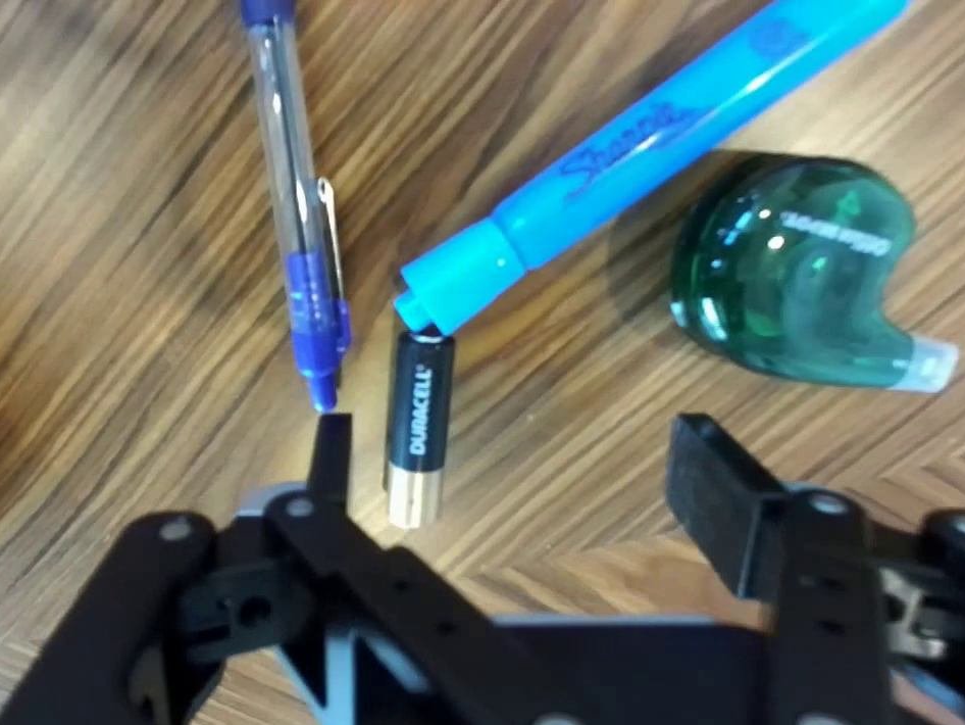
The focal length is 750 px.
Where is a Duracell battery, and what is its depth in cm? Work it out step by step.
Position in the image: (419, 420)
Edges: (388, 424), (448, 429)
Size in pixels = √((448 - 388)² + (429 - 424)²) = 60 px
Actual size ≈ 1.5 cm
Depth = focal length × actual size / size in pixels = 750 × 1.5 / 60 = 18.8 cm
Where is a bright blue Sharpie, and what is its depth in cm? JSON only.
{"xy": [627, 168], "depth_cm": 16.0}
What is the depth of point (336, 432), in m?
0.149
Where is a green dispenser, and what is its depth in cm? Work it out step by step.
Position in the image: (789, 272)
Edges: (808, 382), (826, 157)
Size in pixels = √((826 - 808)² + (382 - 157)²) = 226 px
Actual size ≈ 5.2 cm
Depth = focal length × actual size / size in pixels = 750 × 5.2 / 226 = 17.3 cm
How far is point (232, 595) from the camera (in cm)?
11.3
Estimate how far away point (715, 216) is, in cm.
17.2
